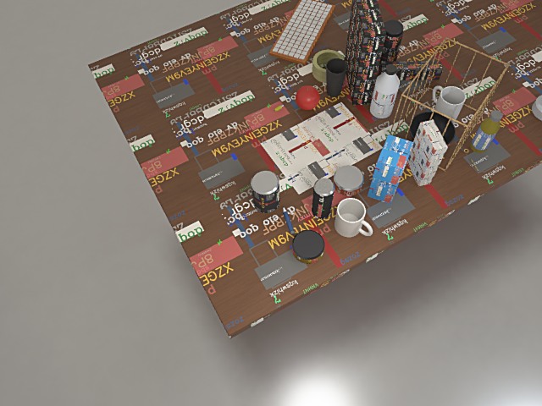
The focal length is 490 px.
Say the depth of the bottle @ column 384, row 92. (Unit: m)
about 1.39m
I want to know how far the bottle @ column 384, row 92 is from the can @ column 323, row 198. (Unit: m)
about 0.40m
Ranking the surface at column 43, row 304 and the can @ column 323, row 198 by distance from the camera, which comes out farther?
the surface at column 43, row 304
